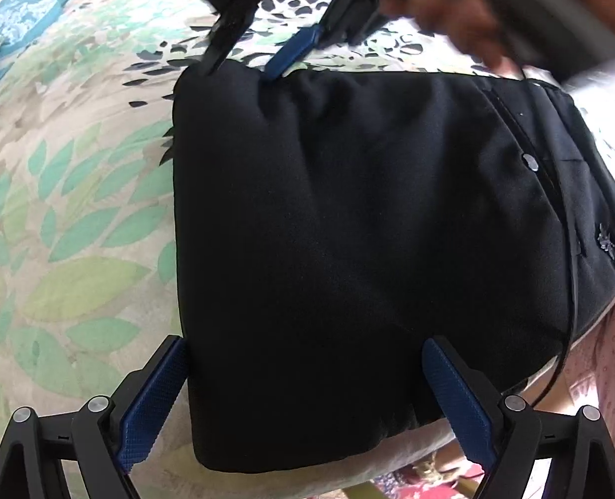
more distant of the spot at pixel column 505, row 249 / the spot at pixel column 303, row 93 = spot at pixel column 303, row 93
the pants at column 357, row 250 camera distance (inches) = 5.2
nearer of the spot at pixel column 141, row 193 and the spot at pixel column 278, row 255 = spot at pixel column 278, row 255
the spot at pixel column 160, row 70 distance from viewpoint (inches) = 10.5
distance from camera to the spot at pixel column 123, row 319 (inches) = 5.3
